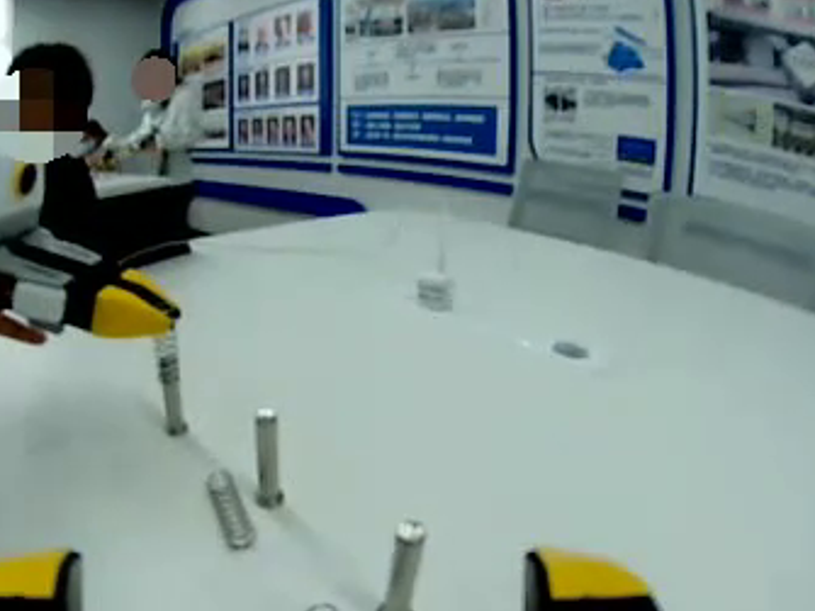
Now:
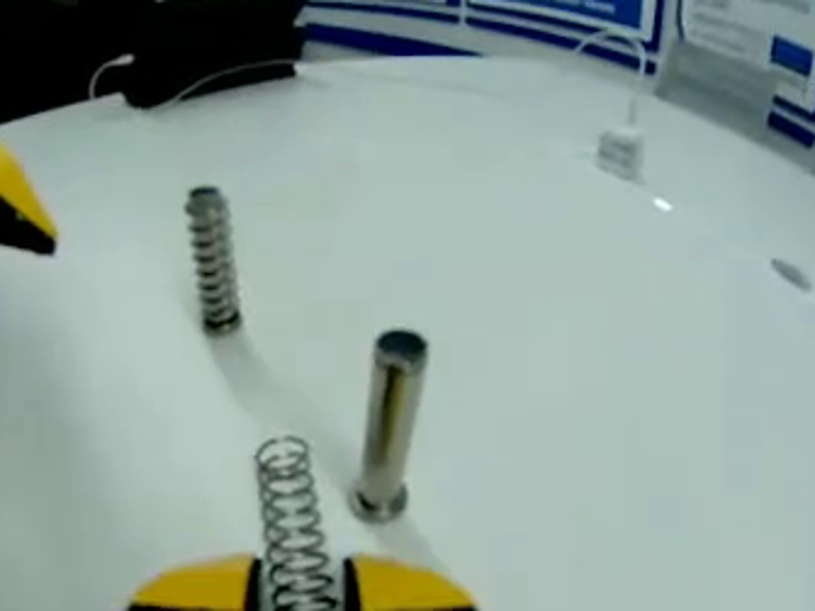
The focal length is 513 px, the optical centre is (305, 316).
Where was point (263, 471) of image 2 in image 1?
[209, 491]
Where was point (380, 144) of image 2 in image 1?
[258, 311]
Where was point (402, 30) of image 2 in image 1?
[280, 182]
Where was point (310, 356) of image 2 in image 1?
[225, 441]
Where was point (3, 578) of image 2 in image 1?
[79, 554]
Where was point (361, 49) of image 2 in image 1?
[243, 204]
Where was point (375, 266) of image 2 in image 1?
[258, 393]
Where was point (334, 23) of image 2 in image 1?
[218, 178]
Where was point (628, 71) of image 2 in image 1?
[487, 196]
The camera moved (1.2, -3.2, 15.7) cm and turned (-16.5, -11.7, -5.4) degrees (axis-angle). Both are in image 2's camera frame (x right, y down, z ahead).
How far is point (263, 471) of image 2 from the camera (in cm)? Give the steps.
In image 1: (209, 491)
Lens distortion: too large to triangulate
Estimated depth: about 14.4 cm
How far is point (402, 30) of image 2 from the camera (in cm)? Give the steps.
In image 1: (280, 182)
Lens distortion: too large to triangulate
Estimated depth: about 292.0 cm
